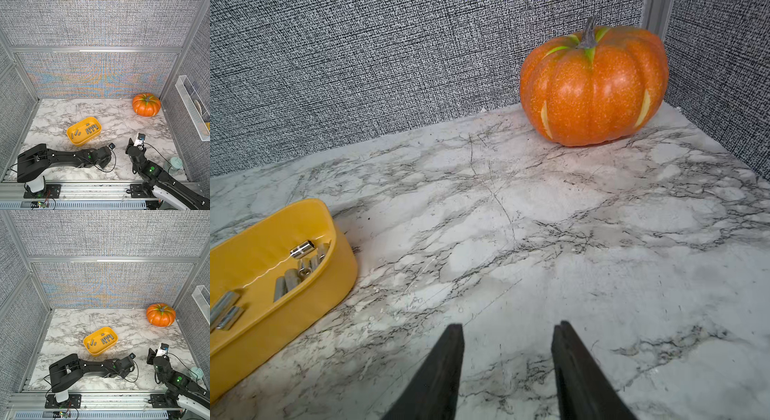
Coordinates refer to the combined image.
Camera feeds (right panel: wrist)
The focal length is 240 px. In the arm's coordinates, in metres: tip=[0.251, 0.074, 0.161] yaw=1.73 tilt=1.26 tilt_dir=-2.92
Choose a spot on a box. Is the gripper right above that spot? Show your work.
Box: pixel (270, 326)
Where the gripper would land: (541, 401)
Error right in the image ~ -0.267 m
Error up in the image ~ 0.054 m
Image right, in the arm's axes = (cos(yaw), sin(yaw)) = (cos(1.73), sin(1.73)) = (-0.159, 0.987)
Image up, in the arm's axes = (-sin(yaw), cos(yaw)) = (-0.987, -0.159)
Move = error right * image right + error up * image up = -0.267 * (-0.159, 0.987) + 0.054 * (-0.987, -0.159) = (-0.011, -0.272) m
Goal = tip + move = (0.251, 0.074) + (-0.011, -0.272) = (0.240, -0.198) m
Distance to move = sqrt((-0.011)**2 + (-0.272)**2) = 0.272 m
Lined up (within 0.02 m)? 0.272 >= 0.02, so no
